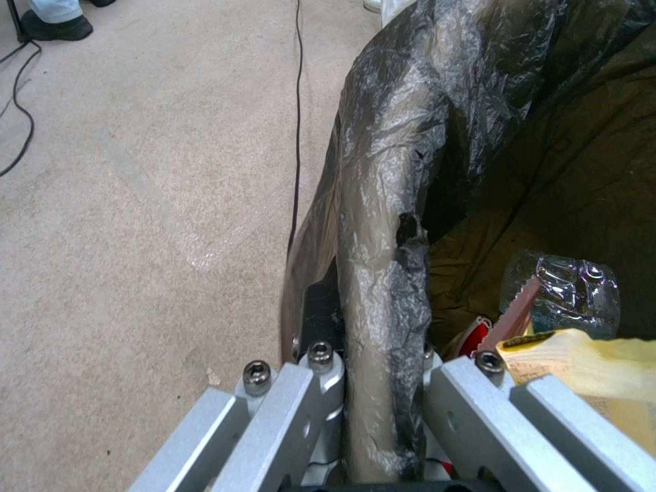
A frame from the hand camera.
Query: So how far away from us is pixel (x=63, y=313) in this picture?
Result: 23.7 inches
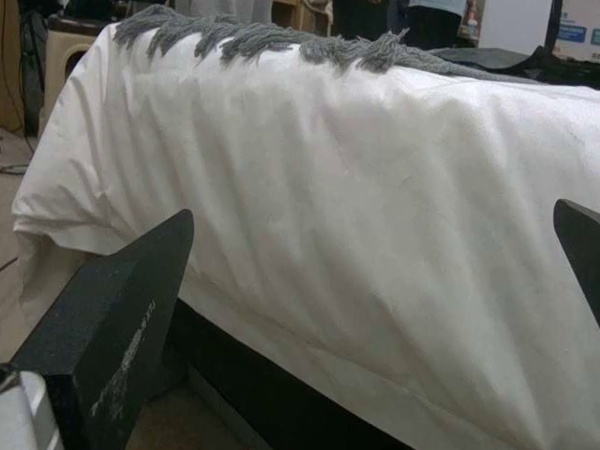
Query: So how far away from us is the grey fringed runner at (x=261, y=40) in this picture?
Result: 16.9 inches
